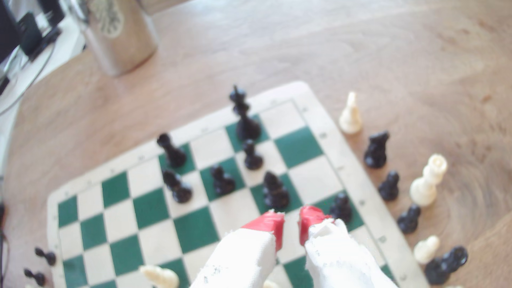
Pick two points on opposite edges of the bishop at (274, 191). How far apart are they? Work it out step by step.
Actual size ≈ 1.6 cm
Endpoints: (264, 192), (286, 190)
Apparent size = √((286 − 264)² + (192 − 190)²) = 22 px
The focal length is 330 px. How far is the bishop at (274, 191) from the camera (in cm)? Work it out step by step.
Distance = focal length × actual size / apparent size = 330 × 1.6 / 22 = 24.0 cm
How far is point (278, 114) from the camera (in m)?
0.30
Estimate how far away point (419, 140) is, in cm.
26.6
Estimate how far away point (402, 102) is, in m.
0.29
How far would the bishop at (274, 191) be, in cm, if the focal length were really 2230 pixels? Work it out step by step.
Distance = focal length × actual size / apparent size = 2230 × 1.6 / 22 = 162.2 cm
